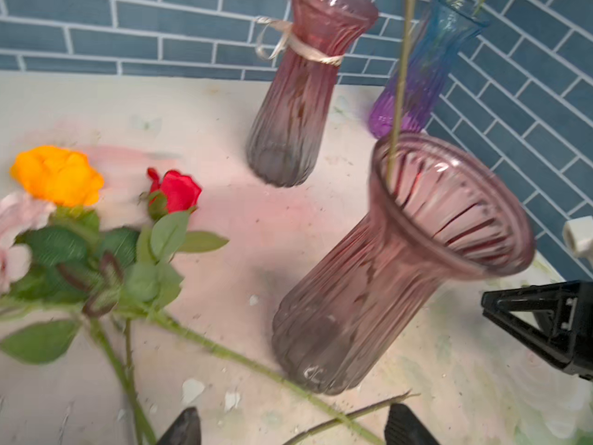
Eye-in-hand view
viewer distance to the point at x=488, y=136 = 690 mm
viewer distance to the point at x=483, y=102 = 686 mm
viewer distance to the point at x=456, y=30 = 496 mm
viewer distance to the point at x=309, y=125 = 394 mm
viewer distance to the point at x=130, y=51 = 501 mm
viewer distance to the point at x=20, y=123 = 381 mm
